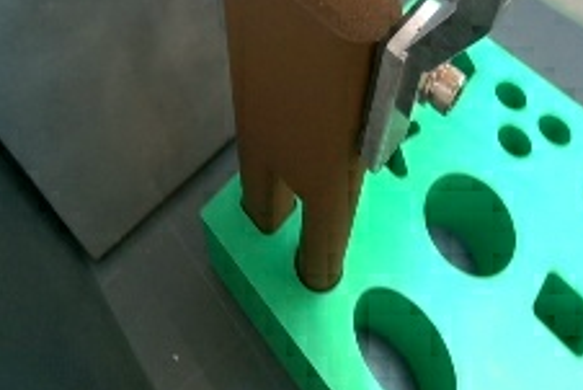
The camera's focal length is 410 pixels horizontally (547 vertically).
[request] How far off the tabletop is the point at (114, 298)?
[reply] approx. 0.0 centimetres
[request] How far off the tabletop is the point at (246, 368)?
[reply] approx. 0.0 centimetres
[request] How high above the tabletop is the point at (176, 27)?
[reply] approx. 6.1 centimetres
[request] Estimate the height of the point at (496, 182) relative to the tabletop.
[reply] approx. 4.9 centimetres
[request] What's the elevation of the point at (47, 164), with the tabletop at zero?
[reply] approx. 4.8 centimetres
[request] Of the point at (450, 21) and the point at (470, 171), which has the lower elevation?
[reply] the point at (470, 171)
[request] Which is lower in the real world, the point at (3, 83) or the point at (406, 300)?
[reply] the point at (406, 300)
